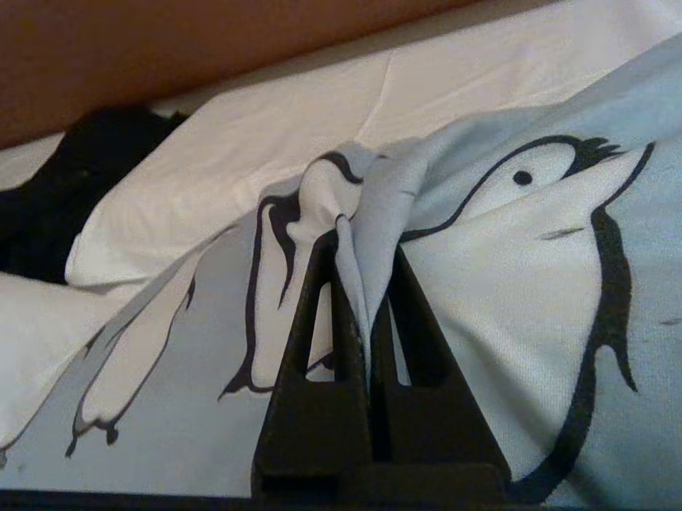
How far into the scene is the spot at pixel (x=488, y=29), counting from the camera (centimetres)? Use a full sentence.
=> From where the picture was taken, the spot at pixel (x=488, y=29) is about 63 cm away.
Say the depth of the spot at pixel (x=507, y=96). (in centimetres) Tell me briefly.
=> The depth of the spot at pixel (x=507, y=96) is 48 cm.
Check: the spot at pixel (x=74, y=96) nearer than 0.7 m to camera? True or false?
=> false
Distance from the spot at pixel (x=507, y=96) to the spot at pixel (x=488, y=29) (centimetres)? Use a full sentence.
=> The estimated distance from the spot at pixel (x=507, y=96) to the spot at pixel (x=488, y=29) is 20 cm.
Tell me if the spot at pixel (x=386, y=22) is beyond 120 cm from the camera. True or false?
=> false
